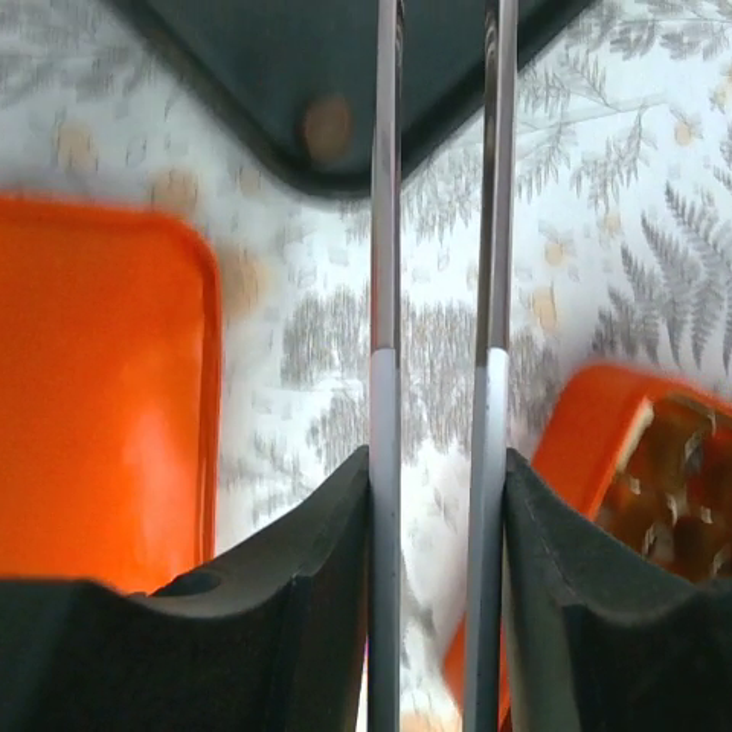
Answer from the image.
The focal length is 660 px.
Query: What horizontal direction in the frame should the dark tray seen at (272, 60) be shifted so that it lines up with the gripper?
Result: Right.
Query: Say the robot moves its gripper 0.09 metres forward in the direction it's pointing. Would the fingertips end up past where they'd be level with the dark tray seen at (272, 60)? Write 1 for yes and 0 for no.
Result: 0
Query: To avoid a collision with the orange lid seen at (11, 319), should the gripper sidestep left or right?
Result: Right.
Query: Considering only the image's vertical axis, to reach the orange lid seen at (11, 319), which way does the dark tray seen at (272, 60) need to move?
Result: Down.
